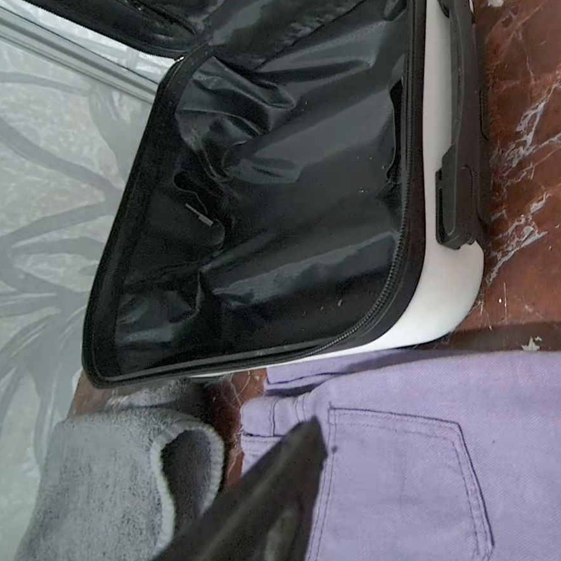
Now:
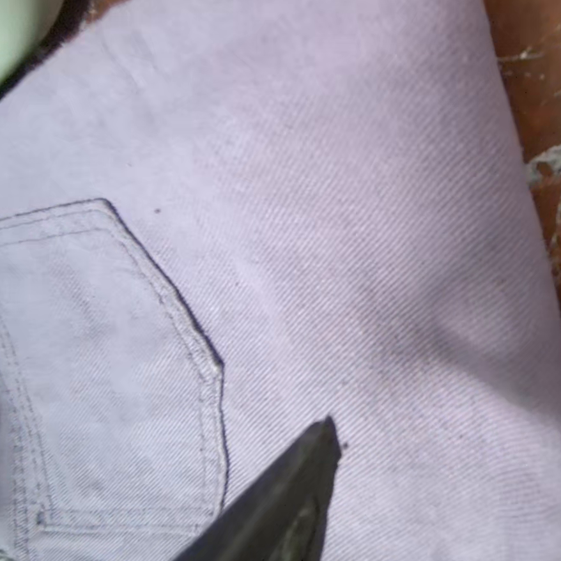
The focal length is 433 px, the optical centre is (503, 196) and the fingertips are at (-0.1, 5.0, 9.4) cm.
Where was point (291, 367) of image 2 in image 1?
[548, 559]
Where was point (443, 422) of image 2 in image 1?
out of view
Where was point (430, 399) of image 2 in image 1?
out of view
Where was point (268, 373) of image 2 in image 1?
[527, 559]
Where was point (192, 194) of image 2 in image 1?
[526, 442]
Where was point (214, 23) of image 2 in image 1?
out of view
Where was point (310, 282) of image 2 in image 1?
out of view
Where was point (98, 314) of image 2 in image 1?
[410, 487]
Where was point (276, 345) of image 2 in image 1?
[539, 542]
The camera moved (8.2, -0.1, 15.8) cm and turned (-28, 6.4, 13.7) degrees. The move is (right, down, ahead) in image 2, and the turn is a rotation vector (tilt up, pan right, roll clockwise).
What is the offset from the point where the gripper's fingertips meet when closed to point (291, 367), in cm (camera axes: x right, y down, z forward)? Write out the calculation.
In image 1: (548, 559)
Lens distortion: small
With the camera's turn undone = (548, 559) rotated by (28, -6.4, -13.7) degrees = (539, 277)
Shift in x = 539 - 291 = 248 px
Pixels from centre = 539 - 503 = 36 px
Depth = (focal length × move right - pixels from centre × move ahead) / shift = (433 × 8.2 - 36 × 15.8) / 248 = (3550.6 - 568.8) / 248 = 2981.8 / 248 = 12.0 cm
Right of the camera ≈ -5.9 cm
Down from the camera ≈ 4.5 cm
From the fingertips = (right, down, depth) - fingertips = (-5.9, 4.5, 12.0) - (-0.1, 5.0, 9.4) = (-5.8, -0.5, 2.6) cm
If I closed now, would that point be between the fingertips? no
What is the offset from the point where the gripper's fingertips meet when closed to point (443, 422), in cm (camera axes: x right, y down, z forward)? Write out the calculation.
In image 1: out of view, so can't triangulate
Depth ≈ 11.1 cm
Right of the camera ≈ -1.5 cm
Down from the camera ≈ 5.4 cm
From the fingertips = (right, down, depth) - fingertips = (-1.5, 5.4, 11.1) - (-0.1, 5.0, 9.4) = (-1.4, 0.4, 1.7) cm
If I closed now, would that point be between the fingertips? maybe
